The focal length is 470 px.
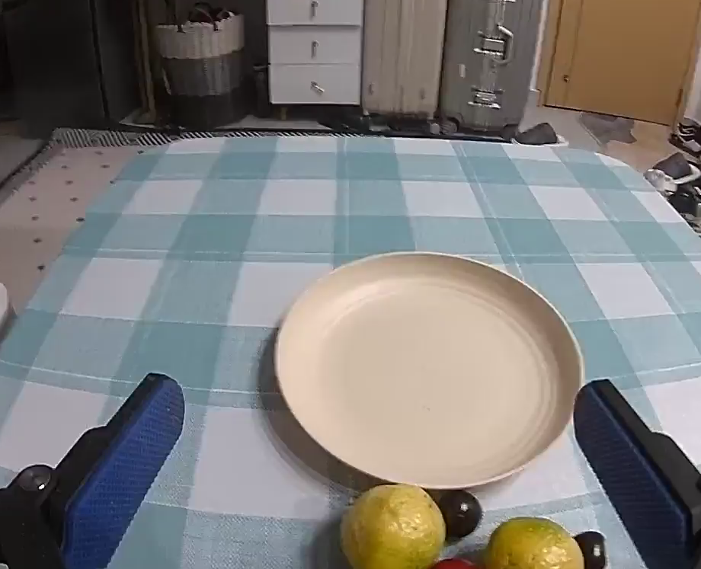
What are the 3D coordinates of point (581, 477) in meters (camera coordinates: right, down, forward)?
(0.137, 0.121, 0.242)

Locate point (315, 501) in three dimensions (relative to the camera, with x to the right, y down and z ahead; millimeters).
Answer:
(-20, 120, 239)

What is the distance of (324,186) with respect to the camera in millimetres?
502

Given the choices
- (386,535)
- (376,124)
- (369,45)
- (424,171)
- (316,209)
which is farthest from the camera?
(376,124)

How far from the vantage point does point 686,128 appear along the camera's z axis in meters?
1.855

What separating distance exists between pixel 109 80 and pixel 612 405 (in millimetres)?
2084

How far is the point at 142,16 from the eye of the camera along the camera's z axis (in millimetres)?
1570

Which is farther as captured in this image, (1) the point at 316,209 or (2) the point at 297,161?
(2) the point at 297,161

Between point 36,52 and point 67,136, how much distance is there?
0.414 m

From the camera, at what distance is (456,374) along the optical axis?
305 mm

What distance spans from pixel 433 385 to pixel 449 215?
0.217 m

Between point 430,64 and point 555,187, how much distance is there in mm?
1271

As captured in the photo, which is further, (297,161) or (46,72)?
(46,72)

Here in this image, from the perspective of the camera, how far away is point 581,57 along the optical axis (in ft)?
6.441

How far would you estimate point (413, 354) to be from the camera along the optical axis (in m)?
0.317

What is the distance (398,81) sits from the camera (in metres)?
1.633

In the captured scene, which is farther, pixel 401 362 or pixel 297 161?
pixel 297 161

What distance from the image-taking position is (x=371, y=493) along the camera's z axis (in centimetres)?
20.2

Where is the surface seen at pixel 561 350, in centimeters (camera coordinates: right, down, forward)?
(14.4, 4.8, 29.8)

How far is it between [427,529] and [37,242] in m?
1.396

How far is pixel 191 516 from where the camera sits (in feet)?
0.742

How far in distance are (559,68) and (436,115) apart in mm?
880

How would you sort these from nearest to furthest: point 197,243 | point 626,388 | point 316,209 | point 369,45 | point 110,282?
1. point 626,388
2. point 110,282
3. point 197,243
4. point 316,209
5. point 369,45
